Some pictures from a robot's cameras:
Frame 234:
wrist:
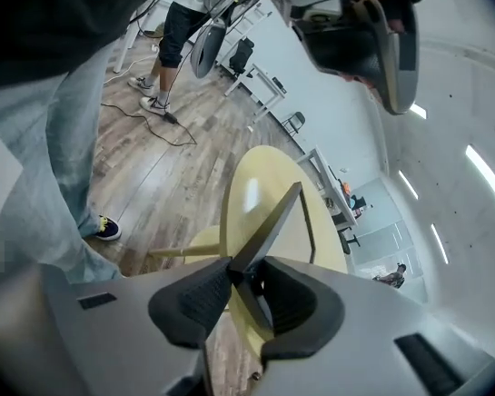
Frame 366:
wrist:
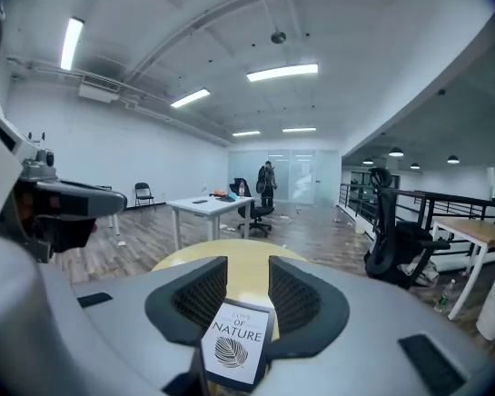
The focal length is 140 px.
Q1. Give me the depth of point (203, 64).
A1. 2.34 m.

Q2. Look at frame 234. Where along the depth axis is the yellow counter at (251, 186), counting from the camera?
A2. 0.22 m.

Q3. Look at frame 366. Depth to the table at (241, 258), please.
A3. 0.57 m.

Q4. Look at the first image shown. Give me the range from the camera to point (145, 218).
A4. 0.65 m.

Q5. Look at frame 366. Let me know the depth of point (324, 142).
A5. 5.17 m.

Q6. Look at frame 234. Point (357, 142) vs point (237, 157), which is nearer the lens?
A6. Point (237, 157).

